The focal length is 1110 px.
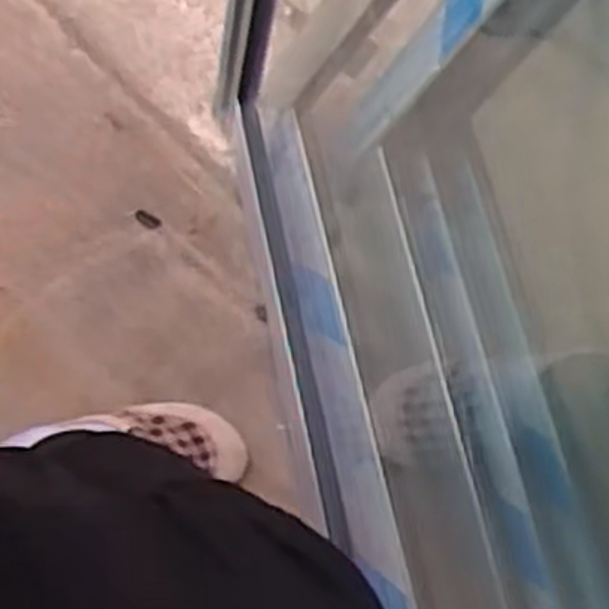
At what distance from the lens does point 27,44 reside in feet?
3.657

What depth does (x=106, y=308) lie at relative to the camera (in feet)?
3.310

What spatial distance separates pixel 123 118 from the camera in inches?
42.75

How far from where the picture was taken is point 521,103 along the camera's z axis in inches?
44.32

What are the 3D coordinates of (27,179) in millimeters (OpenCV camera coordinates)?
(-267, -120, 1070)

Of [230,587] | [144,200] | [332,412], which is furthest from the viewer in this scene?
[144,200]

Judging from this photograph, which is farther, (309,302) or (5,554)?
(309,302)

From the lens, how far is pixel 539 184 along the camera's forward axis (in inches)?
44.75

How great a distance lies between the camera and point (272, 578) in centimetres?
50.7

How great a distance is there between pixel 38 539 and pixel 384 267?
0.564 metres

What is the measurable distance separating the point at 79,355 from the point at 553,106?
0.532 metres

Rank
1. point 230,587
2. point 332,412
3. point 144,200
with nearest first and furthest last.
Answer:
point 230,587 < point 332,412 < point 144,200

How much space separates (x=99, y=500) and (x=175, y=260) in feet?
1.726

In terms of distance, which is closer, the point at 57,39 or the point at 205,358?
the point at 205,358

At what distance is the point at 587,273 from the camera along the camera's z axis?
1128mm

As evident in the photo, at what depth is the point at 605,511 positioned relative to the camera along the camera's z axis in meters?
1.056

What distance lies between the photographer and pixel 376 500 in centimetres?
91.8

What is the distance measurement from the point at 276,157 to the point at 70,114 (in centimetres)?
20.9

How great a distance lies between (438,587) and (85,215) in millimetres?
469

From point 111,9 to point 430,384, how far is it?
0.507m

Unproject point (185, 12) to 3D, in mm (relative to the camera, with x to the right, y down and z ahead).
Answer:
(-120, -295, 1131)

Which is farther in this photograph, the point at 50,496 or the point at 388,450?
the point at 388,450

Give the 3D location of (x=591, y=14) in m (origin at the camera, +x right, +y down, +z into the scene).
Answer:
(0.302, -0.305, 1.185)
